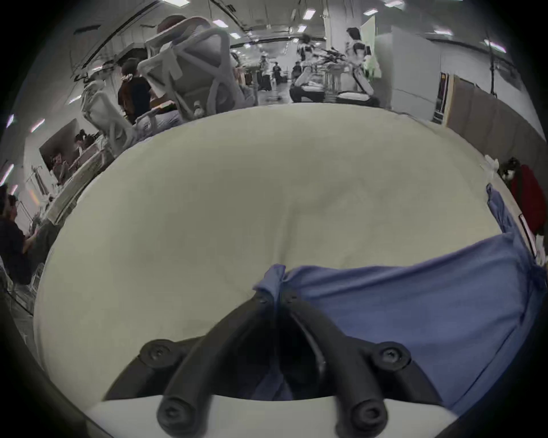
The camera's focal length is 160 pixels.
- Does the camera see the spot at (392, 97) at a greater distance than the spot at (290, 116)?
1) Yes
2) No
- 1) Yes
- What's the depth to the spot at (380, 119)?
1) 40.2 cm
2) 18.4 cm
- 1) 40.2 cm
- From the camera, how far is the spot at (257, 284)?
1) 3.4 cm
2) 6.4 cm
3) 12.1 cm
4) 1.8 cm
- 3) 12.1 cm
- What is the distance between the spot at (290, 116) and the spot at (316, 261), measured point to point?
1) 158.8 cm
2) 84.8 cm
3) 45.2 cm
- 3) 45.2 cm
- What is the depth value of the spot at (316, 261)?
1) 12.9 cm
2) 22.2 cm
3) 38.1 cm
- 1) 12.9 cm
- Please tell me the depth of the spot at (248, 330) as seen from the camera.
1) 14.2 cm
2) 3.2 cm
3) 1.5 cm
4) 6.8 cm
- 4) 6.8 cm
- dist the spot at (248, 330) to the spot at (257, 284)?
1) 5.3 cm
2) 0.7 cm
3) 2.7 cm
4) 1.4 cm
- 1) 5.3 cm
